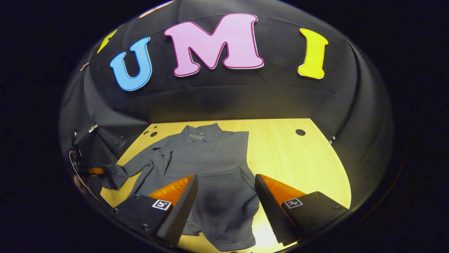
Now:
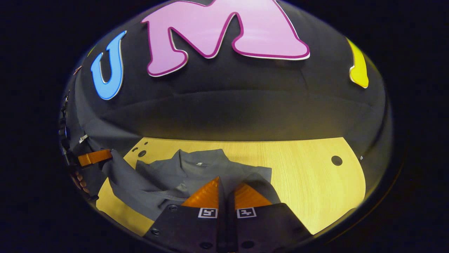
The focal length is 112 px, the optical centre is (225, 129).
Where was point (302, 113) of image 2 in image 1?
[267, 98]
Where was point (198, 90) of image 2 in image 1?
[204, 86]
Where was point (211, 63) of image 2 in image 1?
[212, 71]
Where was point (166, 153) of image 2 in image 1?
[176, 130]
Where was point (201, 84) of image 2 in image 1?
[206, 82]
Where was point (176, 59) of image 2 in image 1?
[193, 68]
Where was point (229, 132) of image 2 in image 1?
[221, 112]
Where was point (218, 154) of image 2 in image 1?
[214, 127]
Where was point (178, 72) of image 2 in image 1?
[193, 75]
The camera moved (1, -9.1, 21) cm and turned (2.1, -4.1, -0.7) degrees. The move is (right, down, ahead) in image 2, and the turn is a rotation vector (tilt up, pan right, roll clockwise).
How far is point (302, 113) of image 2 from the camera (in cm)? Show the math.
Match in image 1: (267, 98)
Lens distortion: too large to triangulate
Estimated depth ≈ 26.6 cm
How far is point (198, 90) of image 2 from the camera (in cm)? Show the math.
Match in image 1: (204, 86)
Lens distortion: too large to triangulate
Estimated depth ≈ 25.5 cm
